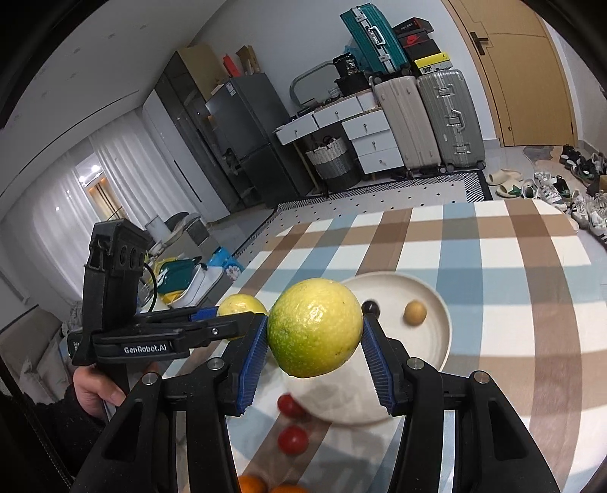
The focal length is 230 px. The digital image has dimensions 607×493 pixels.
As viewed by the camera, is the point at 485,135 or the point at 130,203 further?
the point at 130,203

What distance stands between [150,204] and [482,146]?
4.073 metres

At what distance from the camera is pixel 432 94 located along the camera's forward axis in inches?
43.36

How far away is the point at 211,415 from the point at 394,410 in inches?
2.32

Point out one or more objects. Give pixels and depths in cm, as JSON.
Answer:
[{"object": "plate", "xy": [429, 292], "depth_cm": 25.0}]

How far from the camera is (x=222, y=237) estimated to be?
2.604 metres

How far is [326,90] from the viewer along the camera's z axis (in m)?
1.782

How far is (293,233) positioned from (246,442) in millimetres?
495

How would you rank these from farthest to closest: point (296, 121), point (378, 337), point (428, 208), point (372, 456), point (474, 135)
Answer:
1. point (296, 121)
2. point (474, 135)
3. point (428, 208)
4. point (372, 456)
5. point (378, 337)

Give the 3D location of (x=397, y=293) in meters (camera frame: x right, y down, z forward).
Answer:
(0.109, 0.041, 0.292)

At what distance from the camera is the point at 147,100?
2.138 m

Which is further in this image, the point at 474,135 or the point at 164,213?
the point at 164,213

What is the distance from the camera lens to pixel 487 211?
1.087 feet

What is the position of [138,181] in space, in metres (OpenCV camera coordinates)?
(-2.687, -1.236, 2.642)

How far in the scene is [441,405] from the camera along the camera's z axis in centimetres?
5.4

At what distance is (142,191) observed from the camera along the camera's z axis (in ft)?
8.904

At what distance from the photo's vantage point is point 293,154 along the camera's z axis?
2160 mm
